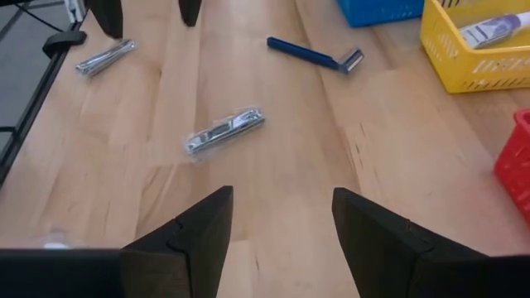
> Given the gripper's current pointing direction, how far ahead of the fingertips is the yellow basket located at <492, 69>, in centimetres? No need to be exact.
Around 14 centimetres forward.
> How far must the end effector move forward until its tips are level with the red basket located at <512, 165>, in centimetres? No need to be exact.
That'd be 8 centimetres.
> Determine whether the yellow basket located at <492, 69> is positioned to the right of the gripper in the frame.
Yes
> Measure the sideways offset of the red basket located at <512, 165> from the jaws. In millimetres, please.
From here, 165 millimetres right.
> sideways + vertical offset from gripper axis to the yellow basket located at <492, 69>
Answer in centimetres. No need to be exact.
It's 18 centimetres right and 4 centimetres up.
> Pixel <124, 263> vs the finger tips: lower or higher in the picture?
Pixel <124, 263> is lower in the picture.
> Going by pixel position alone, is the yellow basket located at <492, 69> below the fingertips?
No.
